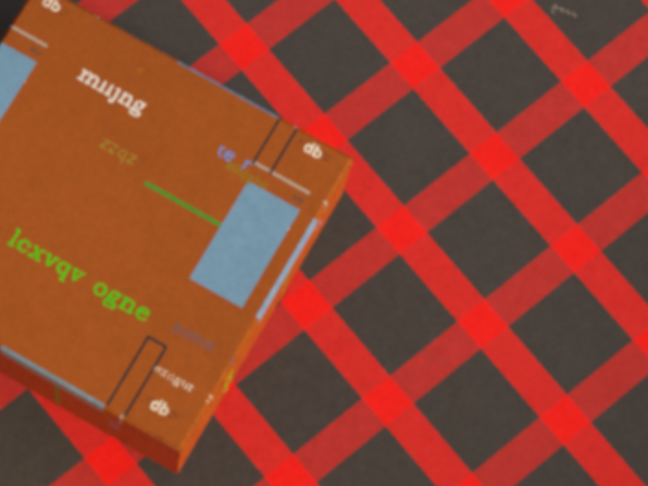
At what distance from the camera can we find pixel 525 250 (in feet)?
1.789

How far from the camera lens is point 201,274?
0.506 m

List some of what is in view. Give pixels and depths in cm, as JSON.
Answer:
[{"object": "box", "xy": [105, 226], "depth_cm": 50.7}]

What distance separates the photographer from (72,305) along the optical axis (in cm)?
50.2

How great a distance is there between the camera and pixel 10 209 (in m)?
0.507

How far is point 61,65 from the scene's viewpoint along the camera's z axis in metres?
0.517

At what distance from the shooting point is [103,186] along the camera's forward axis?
51.0 centimetres
